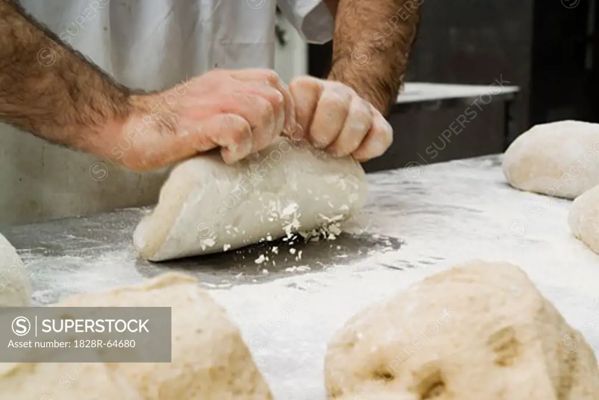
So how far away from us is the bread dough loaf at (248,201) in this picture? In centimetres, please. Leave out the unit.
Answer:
96.9
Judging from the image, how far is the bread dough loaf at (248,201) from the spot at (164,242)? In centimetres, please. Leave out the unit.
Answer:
9.1
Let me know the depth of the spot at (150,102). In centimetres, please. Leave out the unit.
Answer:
100.9
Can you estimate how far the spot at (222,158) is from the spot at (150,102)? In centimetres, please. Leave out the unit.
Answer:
10.3
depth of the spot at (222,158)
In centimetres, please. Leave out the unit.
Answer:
97.5
